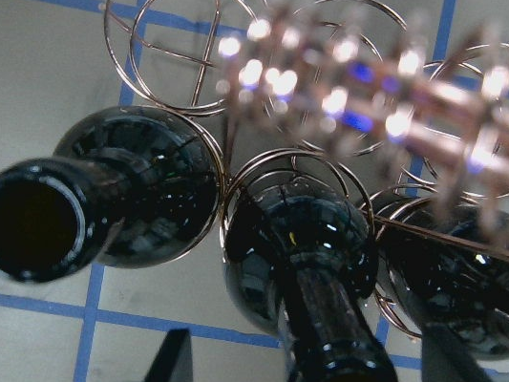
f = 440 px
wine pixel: <293, 255>
